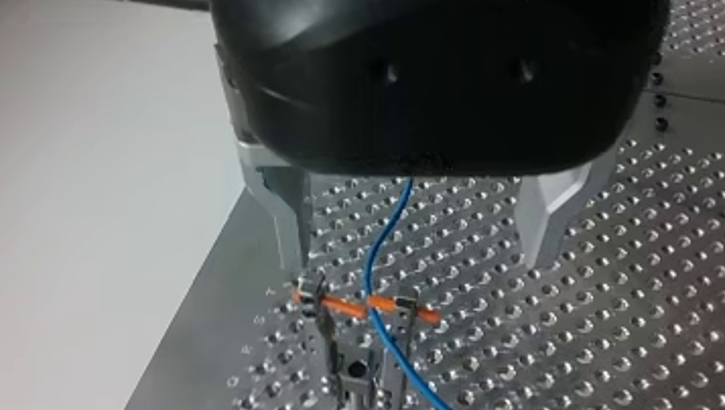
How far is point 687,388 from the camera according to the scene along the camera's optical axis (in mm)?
328

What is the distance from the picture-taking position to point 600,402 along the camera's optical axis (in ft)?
1.064

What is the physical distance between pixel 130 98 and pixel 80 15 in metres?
0.169

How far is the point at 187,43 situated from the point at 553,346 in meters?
0.426

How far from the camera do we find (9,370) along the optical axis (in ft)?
1.147

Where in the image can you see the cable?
(368, 266)

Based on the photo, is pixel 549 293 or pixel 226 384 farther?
pixel 549 293

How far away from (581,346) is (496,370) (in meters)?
0.052

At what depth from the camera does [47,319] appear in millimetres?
372

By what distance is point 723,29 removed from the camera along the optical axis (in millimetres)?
564

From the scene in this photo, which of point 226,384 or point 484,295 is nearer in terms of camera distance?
point 226,384

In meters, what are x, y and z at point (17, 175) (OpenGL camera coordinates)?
(-0.254, 0.022, -0.460)

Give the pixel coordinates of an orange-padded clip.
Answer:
(364,305)

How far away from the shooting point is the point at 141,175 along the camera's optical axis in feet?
1.493

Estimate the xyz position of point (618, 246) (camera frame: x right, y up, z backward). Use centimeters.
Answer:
(16.4, -2.7, -39.5)

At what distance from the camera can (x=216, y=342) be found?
35.4 cm

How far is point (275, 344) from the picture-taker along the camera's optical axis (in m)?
0.352
